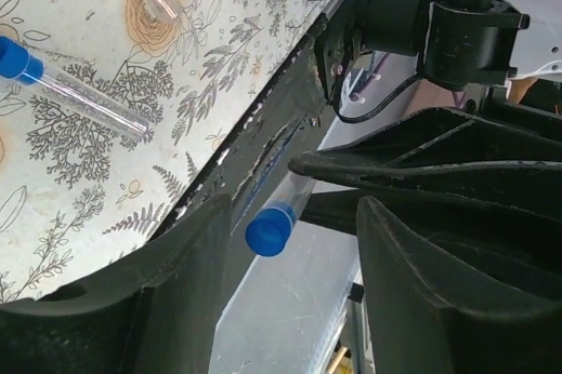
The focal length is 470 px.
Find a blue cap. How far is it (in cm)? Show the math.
Pixel: (7, 58)
Endpoints: (5, 76), (20, 45)
Size in pixels = √((20 − 5)² + (76 − 45)²) = 34 px
Actual size ≈ 1.2 cm
Distance = focal length × actual size / size in pixels = 470 × 1.2 / 34 = 16.6 cm
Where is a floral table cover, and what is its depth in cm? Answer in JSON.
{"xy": [0, 196], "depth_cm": 17.9}
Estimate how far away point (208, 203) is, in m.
0.125
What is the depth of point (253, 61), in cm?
32.6
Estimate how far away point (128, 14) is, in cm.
21.5
